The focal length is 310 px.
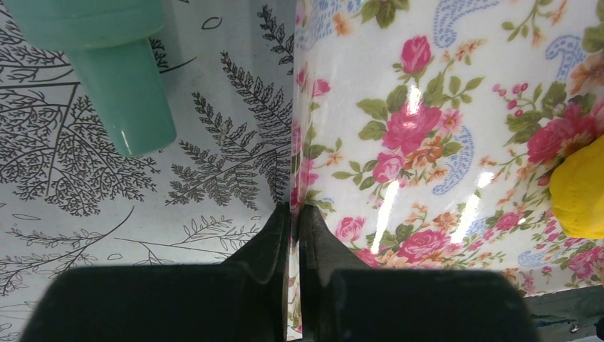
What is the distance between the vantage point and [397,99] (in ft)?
0.405

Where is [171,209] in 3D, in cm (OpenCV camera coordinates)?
(-6.0, 1.6, 13.8)

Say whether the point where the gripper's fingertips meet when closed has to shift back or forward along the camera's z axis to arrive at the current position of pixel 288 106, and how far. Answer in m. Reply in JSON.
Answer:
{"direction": "back", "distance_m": 0.030}

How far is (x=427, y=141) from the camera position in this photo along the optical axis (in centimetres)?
13.8

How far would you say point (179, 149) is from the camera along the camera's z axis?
121mm

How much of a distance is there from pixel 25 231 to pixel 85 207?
29 mm

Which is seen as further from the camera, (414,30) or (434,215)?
(434,215)

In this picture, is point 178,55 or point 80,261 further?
point 80,261

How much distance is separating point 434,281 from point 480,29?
11.5cm

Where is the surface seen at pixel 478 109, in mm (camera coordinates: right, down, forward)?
(76, -28, 133)

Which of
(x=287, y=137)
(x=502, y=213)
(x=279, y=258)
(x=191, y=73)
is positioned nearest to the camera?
(x=279, y=258)

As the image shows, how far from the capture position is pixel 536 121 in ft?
0.466

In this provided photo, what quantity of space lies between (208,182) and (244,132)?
0.029m

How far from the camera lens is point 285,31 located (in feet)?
0.338

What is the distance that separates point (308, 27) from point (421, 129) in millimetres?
66

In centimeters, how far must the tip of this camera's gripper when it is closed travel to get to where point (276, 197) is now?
1.4

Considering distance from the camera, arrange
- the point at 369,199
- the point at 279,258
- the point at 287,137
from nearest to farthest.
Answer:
the point at 279,258 → the point at 287,137 → the point at 369,199

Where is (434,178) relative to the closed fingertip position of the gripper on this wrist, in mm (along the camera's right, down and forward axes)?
(67, -17, 3)

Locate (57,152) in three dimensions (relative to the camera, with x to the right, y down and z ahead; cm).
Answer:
(-9.1, -0.8, 11.2)

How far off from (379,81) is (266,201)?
0.073 metres

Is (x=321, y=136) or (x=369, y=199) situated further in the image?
(x=369, y=199)

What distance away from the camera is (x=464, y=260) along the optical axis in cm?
20.3

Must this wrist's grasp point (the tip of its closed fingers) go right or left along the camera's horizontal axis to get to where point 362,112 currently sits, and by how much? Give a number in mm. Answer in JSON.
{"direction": "right", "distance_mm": 26}

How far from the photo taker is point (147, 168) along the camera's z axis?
123 mm

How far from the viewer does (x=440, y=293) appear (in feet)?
0.103

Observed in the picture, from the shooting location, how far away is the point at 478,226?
18.3 cm

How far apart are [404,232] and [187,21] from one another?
0.146 metres
